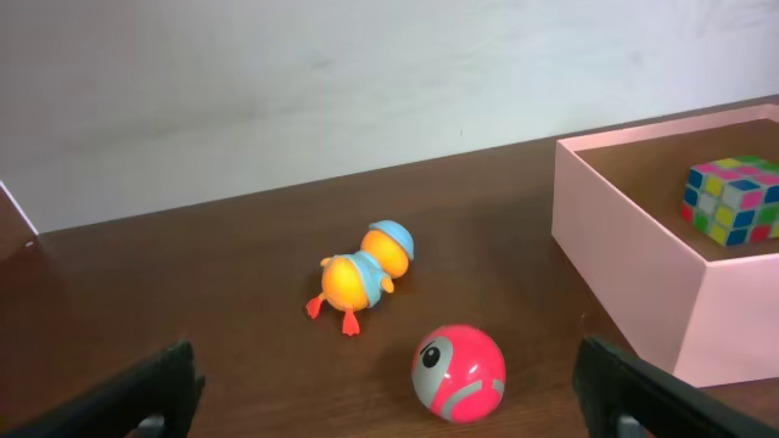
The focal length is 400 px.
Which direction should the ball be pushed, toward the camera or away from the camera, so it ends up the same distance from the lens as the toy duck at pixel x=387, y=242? Away from the camera
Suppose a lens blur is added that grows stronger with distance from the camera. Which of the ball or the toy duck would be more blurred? The toy duck
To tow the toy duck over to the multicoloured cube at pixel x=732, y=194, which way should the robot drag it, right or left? Right
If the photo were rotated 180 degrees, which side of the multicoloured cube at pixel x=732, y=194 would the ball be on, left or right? Right
